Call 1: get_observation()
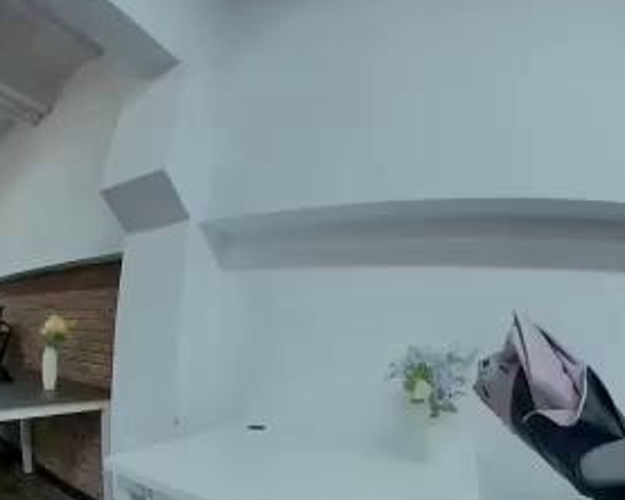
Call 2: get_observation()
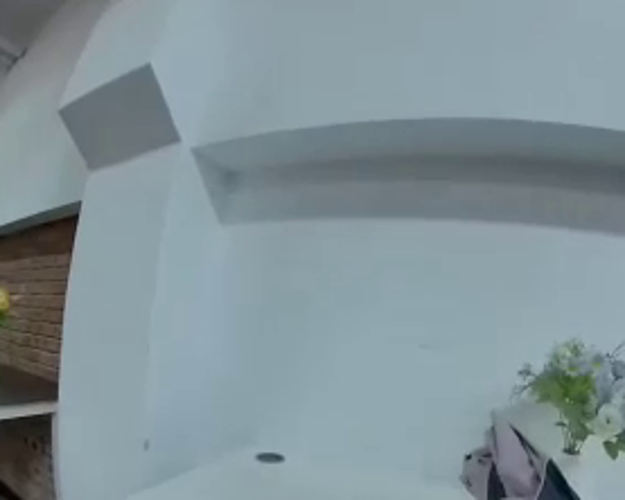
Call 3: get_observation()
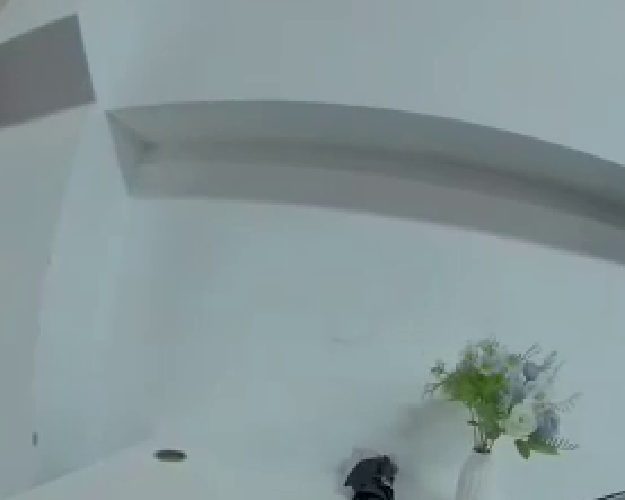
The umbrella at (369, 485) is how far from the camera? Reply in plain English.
About 17.8 inches from the camera.
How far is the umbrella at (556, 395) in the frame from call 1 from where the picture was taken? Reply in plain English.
About 6.8 inches from the camera.
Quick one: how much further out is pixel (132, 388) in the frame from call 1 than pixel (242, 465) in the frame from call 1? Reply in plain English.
20.3 inches, approximately.
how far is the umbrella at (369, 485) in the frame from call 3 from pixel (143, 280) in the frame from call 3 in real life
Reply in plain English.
approx 26.5 inches
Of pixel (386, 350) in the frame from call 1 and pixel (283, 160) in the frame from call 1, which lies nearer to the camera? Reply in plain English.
Pixel (386, 350) in the frame from call 1, by the look of it.
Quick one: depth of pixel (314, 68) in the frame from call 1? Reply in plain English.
I'd estimate 50.3 inches.
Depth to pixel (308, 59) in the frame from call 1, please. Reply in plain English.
It's 51.6 inches away.
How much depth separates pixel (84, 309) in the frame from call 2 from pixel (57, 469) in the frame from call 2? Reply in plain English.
Roughly 6.4 inches farther from the camera.
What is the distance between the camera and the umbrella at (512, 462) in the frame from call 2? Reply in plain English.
Somewhere near 8.2 inches.
